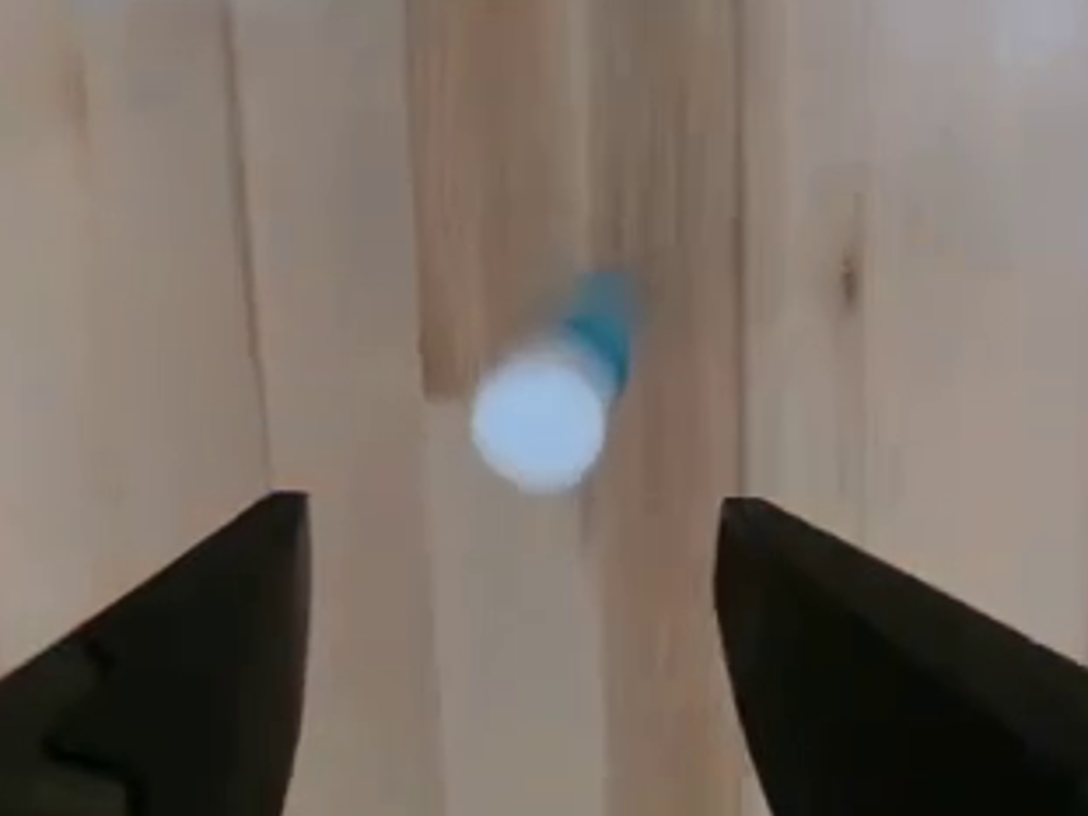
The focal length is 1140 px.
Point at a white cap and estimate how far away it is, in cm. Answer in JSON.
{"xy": [540, 397], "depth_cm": 19.0}
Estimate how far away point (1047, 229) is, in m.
0.242
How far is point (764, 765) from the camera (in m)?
0.094
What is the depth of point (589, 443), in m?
0.189
